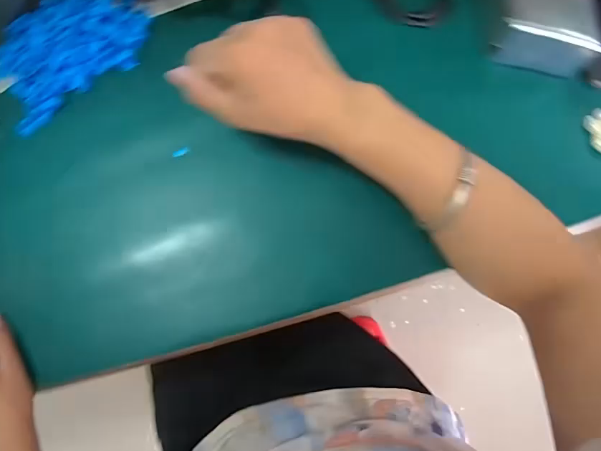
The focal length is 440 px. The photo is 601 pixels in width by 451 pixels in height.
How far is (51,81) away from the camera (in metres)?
0.340

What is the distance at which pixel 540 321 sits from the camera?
279 millimetres

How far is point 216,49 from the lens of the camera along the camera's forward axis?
260mm

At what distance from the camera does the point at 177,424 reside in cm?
43.0

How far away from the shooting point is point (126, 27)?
34.5 cm

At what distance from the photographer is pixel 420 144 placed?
263mm

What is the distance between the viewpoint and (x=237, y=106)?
0.271 meters

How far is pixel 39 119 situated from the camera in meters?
0.346
